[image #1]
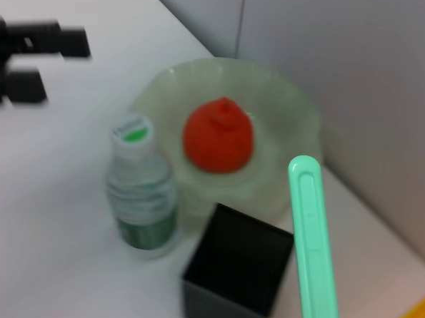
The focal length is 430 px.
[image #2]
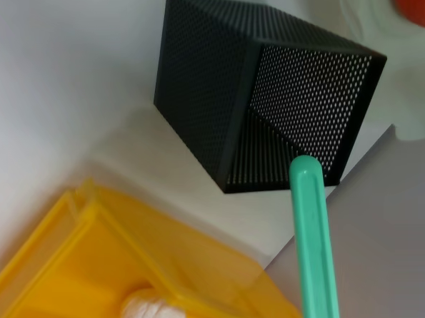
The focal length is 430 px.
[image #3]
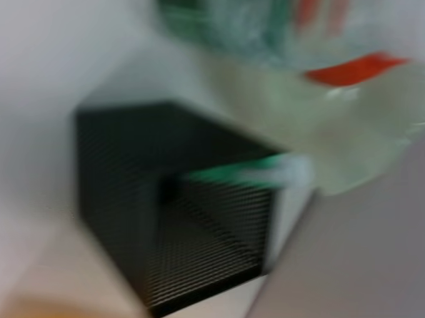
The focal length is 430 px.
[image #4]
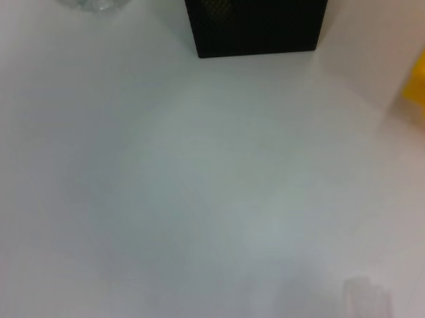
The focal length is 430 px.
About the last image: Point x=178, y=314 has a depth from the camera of twenty-two centimetres.
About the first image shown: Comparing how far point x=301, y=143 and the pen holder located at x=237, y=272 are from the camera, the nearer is the pen holder located at x=237, y=272.
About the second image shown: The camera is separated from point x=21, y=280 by twenty-five centimetres.
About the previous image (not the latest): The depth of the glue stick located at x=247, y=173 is twenty-one centimetres.
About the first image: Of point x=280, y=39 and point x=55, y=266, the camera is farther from point x=280, y=39.
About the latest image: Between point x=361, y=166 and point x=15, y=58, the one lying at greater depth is point x=15, y=58.
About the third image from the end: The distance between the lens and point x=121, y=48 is twenty-six centimetres.
